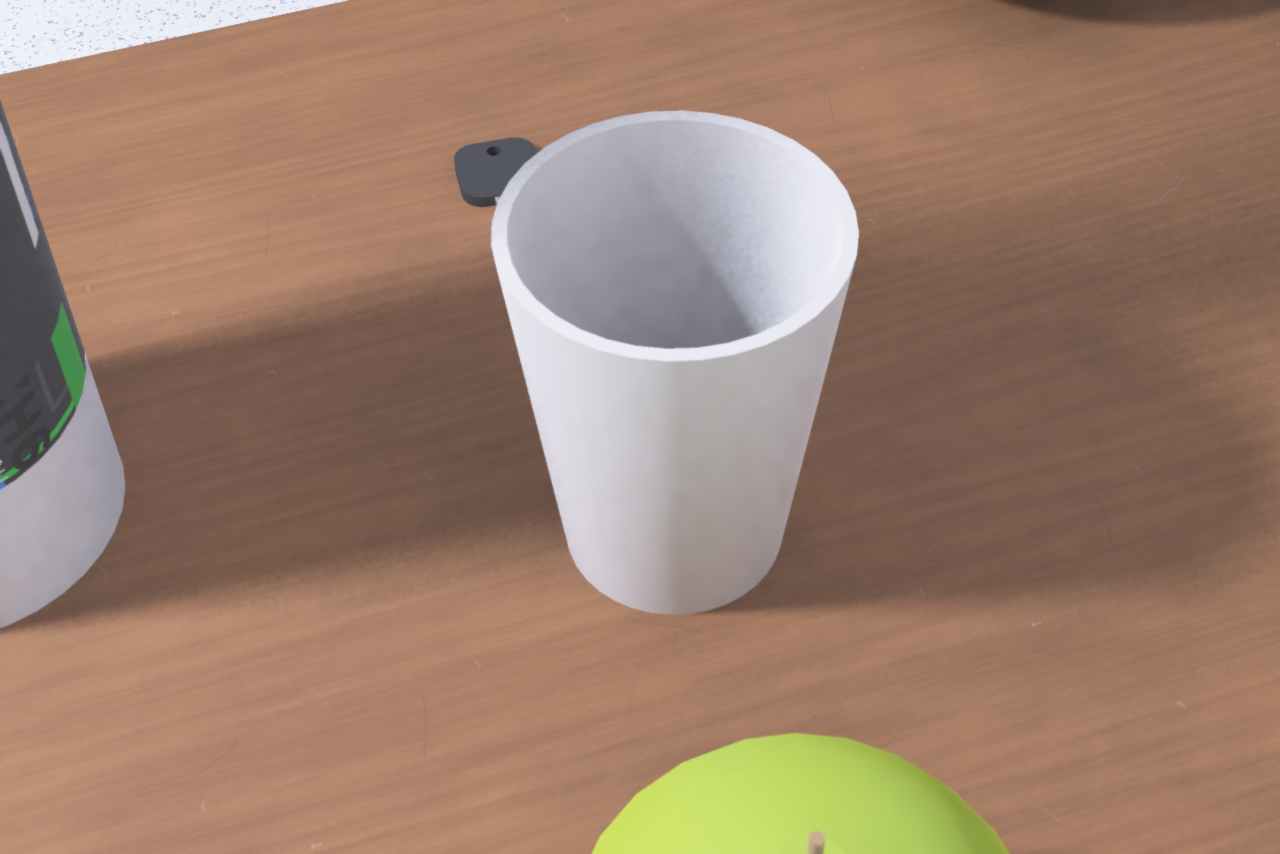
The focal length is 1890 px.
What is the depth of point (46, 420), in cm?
39.5
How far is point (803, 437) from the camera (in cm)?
38.9
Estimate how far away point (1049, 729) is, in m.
0.40
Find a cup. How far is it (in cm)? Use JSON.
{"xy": [674, 273], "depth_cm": 41.2}
